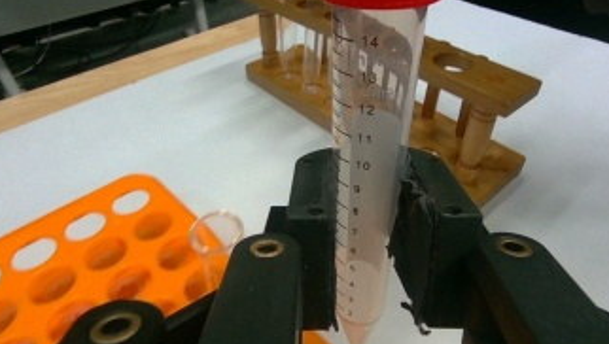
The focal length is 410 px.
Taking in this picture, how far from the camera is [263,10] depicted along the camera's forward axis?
0.34 m

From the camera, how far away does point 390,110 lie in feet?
0.23

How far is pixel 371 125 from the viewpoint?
7.2cm

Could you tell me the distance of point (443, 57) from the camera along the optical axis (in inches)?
9.22

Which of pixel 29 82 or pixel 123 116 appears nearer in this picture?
pixel 123 116

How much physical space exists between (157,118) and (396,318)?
250mm

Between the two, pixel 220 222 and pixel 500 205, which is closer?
pixel 220 222

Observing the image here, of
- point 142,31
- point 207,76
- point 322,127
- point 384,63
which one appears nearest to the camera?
point 384,63

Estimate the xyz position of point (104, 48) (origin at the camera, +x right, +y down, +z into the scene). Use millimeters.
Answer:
(-884, -551, 1869)

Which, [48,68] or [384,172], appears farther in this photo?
[48,68]

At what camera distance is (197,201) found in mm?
273

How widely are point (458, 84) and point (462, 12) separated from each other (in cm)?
34.3

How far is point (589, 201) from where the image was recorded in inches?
10.17

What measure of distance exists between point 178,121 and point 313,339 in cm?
24.1

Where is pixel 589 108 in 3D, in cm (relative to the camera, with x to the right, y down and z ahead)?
(24.3, -5.4, 33.5)

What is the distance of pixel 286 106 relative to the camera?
35.2 centimetres

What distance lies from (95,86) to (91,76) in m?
0.02

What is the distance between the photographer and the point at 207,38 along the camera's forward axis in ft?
1.67

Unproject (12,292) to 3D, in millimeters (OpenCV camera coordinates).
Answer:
(-117, 48, 171)

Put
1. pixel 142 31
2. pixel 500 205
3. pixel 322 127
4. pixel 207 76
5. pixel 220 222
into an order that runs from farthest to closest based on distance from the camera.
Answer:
1. pixel 142 31
2. pixel 207 76
3. pixel 322 127
4. pixel 500 205
5. pixel 220 222

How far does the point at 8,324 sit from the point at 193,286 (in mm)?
70

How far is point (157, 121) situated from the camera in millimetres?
342

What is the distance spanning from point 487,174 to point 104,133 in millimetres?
287
